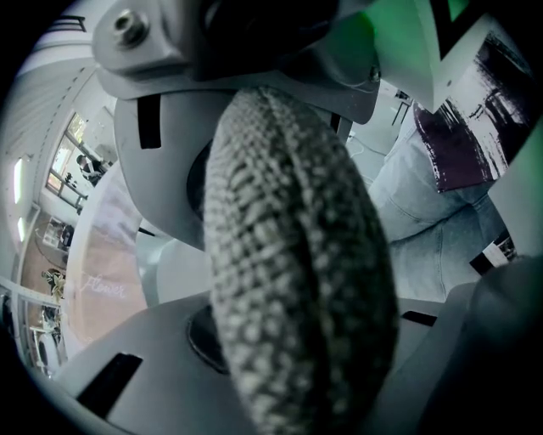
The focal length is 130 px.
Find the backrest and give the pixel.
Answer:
(297, 279)

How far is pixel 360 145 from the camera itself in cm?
117.0

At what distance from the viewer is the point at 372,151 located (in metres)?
1.120
